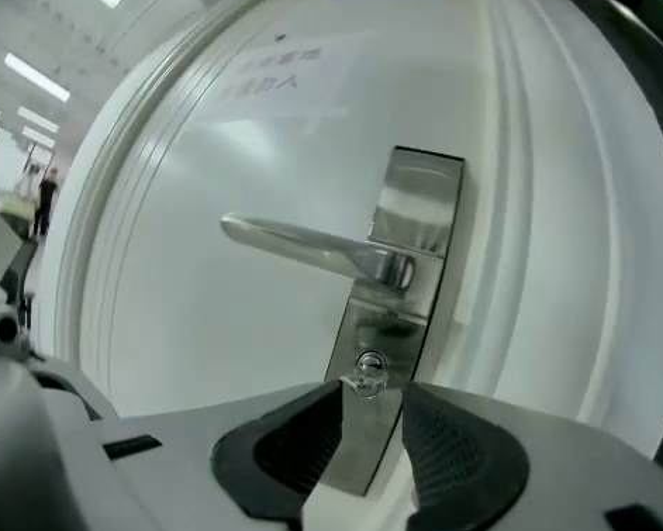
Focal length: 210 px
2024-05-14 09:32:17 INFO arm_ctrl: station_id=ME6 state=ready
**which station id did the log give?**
ME6

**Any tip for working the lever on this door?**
Grip it near the free end and push down gently, without forcing it if it feels locked.

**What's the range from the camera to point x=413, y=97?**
Estimated at 199 millimeters.

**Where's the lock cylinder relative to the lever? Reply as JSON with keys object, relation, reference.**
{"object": "lock cylinder", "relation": "under", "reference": "lever"}

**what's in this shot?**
A tilted wrist-camera view of a white door with a silver lever and lock plate, with two black gripper fingers near the lock.

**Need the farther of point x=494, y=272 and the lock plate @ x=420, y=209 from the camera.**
Looks like the lock plate @ x=420, y=209.

